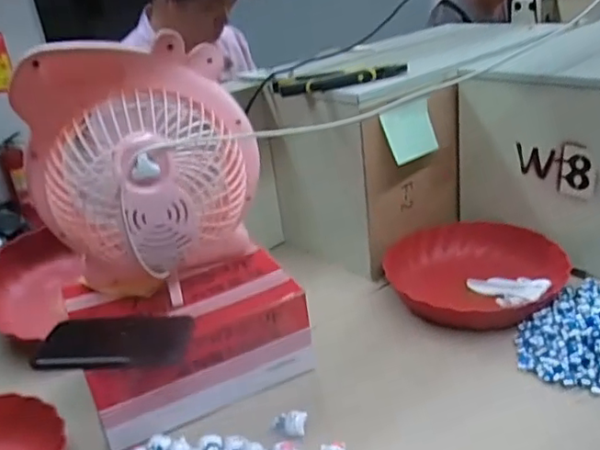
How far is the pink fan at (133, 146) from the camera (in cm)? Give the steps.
Opposite edges: (122, 44), (122, 295)
Actual size across the line of sight ≈ 27.2 cm
Apparent size = 295 - 44 = 251 px
Focal length ≈ 590 px
Depth = focal length × actual size / apparent size = 590 × 27.2 / 251 = 63.9 cm
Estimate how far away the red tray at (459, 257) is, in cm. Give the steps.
Opposite edges: (382, 268), (571, 268)
Actual size across the line of sight ≈ 27.3 cm
Apparent size = 571 - 382 = 189 px
Depth = focal length × actual size / apparent size = 590 × 27.3 / 189 = 85.2 cm
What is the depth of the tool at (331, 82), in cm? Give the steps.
Opposite edges: (271, 88), (407, 69)
Actual size across the line of sight ≈ 19.3 cm
Apparent size = √((407 - 271)² + (88 - 69)²) = 137 px
Depth = focal length × actual size / apparent size = 590 × 19.3 / 137 = 83.1 cm
